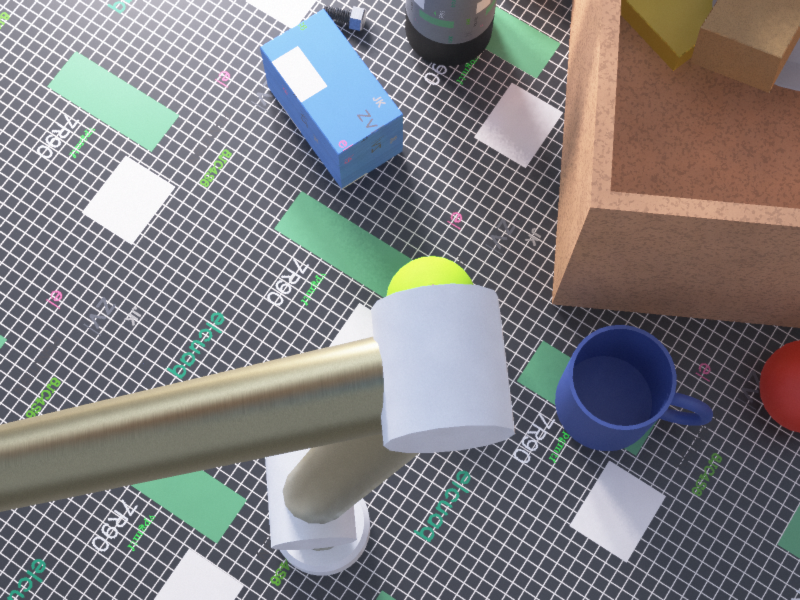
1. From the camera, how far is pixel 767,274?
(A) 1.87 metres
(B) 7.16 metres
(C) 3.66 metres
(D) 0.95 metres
(D)
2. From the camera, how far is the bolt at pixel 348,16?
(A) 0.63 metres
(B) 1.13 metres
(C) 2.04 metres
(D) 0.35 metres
(B)
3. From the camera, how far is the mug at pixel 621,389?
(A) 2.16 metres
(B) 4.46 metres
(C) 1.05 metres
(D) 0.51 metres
(C)
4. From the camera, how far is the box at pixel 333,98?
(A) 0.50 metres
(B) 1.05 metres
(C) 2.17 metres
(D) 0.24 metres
(B)
